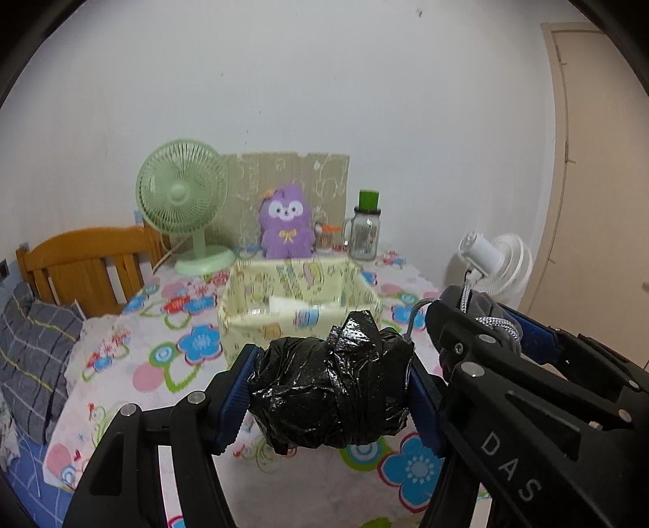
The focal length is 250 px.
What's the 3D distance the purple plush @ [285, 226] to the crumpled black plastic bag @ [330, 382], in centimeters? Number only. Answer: 56.8
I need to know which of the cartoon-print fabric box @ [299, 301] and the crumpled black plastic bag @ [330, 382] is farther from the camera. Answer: cartoon-print fabric box
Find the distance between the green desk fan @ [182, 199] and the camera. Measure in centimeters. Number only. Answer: 42.7
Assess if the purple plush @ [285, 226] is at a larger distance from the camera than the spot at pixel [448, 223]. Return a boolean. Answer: false
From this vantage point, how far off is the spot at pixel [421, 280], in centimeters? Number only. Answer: 58.8
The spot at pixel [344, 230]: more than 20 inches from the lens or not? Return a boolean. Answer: true
